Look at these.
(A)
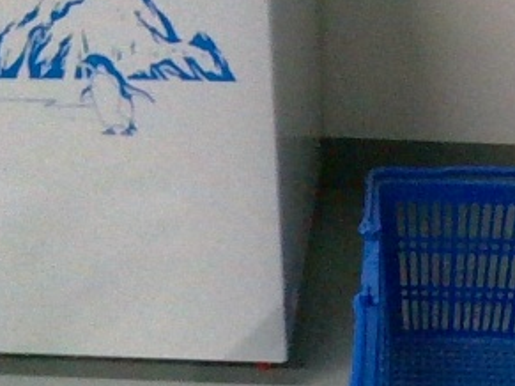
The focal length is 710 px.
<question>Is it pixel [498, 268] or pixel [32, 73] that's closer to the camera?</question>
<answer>pixel [32, 73]</answer>
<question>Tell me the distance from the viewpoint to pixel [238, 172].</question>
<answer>approximately 757 mm</answer>
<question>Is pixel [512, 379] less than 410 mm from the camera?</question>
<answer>no</answer>
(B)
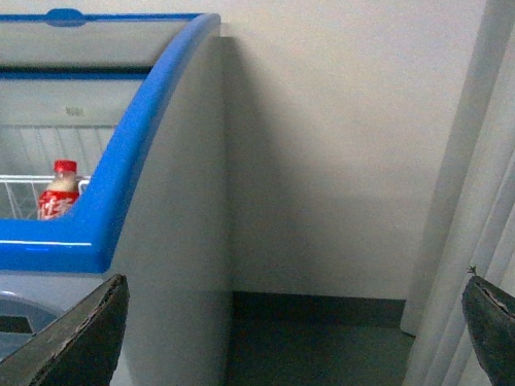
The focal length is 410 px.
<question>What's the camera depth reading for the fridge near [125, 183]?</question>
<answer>approximately 306 mm</answer>
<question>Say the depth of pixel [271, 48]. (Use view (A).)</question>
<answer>approximately 702 mm</answer>
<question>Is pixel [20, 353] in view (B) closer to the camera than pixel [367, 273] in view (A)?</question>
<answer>yes</answer>
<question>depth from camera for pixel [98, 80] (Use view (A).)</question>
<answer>approximately 732 mm</answer>
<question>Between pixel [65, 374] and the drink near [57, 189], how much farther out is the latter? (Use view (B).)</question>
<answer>approximately 505 mm</answer>
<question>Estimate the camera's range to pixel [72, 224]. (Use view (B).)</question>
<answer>approximately 276 mm</answer>
